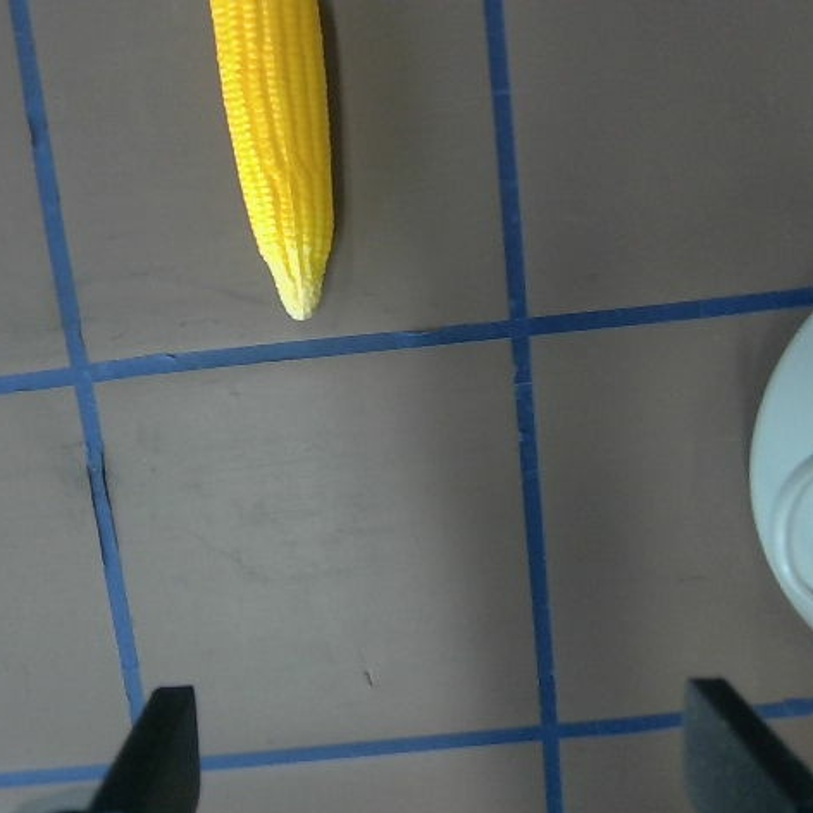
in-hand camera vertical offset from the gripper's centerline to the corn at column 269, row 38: up 8.2 inches
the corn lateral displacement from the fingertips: left 2.3 inches
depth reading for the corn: 14.4 inches
